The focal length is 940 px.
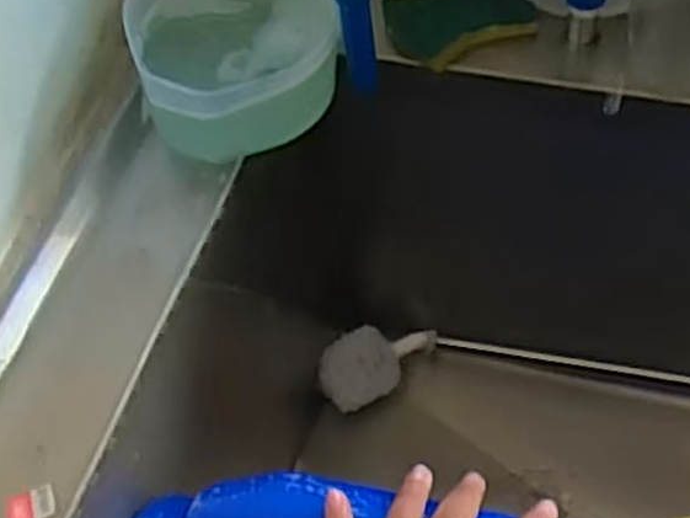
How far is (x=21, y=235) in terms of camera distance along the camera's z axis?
58.3 centimetres

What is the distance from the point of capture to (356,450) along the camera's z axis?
92.1 cm

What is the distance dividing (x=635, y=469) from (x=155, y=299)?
1.686 feet

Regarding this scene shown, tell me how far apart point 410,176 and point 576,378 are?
266 mm

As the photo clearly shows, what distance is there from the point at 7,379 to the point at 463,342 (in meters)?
0.527

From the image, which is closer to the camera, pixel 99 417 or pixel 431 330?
pixel 99 417

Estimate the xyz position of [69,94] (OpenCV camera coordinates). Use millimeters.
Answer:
(-182, -109, 627)

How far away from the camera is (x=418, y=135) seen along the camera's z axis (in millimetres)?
901

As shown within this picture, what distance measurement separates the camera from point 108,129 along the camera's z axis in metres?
0.633

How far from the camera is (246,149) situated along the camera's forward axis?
633 mm

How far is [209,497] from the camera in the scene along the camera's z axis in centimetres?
53.4

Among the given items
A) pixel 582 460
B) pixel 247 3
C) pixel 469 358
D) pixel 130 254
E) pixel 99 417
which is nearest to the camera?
pixel 99 417

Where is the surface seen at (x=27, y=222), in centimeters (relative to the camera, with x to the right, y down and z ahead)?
(-19.7, -2.3, 58.9)

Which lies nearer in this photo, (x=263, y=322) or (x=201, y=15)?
(x=201, y=15)

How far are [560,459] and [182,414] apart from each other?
0.424 m

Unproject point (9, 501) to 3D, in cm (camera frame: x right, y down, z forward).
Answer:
(-17.5, 12.6, 49.0)

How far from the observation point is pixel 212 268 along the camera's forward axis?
2.827 ft

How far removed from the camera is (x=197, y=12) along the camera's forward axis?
0.649 metres

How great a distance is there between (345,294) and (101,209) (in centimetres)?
36.5

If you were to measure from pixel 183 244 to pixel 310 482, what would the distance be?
0.167 meters

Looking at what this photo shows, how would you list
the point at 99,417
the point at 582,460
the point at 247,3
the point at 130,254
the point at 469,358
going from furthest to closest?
the point at 469,358, the point at 582,460, the point at 247,3, the point at 130,254, the point at 99,417

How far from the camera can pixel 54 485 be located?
1.617 feet
